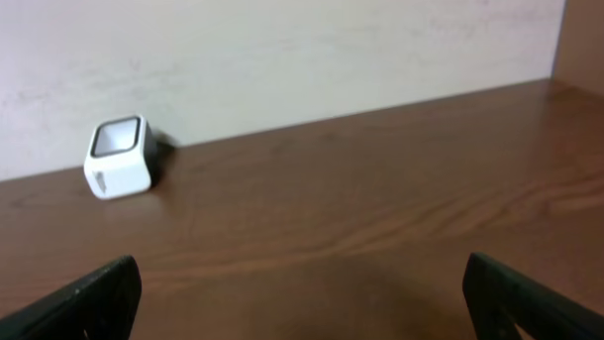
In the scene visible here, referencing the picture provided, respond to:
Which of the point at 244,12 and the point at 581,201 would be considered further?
the point at 244,12

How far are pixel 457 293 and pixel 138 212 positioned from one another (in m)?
0.403

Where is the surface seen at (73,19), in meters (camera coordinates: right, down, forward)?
(-0.358, -0.236, 0.492)

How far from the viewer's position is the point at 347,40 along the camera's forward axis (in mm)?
558

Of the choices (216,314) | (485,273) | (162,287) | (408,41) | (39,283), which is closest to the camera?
(485,273)

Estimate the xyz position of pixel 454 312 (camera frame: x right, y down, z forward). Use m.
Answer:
(0.119, 0.111, 0.250)

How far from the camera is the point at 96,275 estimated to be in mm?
79

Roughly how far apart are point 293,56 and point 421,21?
0.758 feet

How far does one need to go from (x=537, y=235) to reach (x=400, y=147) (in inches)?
8.59

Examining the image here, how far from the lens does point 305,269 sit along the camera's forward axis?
312mm

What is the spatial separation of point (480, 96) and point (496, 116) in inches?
3.64

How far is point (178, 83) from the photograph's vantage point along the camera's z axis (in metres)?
0.561

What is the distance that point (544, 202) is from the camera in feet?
1.101

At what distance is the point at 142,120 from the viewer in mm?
515

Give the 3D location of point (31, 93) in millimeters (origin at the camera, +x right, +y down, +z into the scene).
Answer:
(-465, -131, 538)

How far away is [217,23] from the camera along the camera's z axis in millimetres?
520

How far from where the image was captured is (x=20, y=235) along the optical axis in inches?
17.48

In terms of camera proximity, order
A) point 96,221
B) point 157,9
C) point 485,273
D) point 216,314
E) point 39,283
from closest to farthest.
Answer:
point 485,273, point 216,314, point 39,283, point 96,221, point 157,9

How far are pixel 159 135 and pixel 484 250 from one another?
0.553 meters

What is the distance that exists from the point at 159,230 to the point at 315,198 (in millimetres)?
200

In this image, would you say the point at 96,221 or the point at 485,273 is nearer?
the point at 485,273

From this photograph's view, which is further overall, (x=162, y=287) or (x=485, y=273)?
(x=162, y=287)

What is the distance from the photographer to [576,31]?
55.7cm
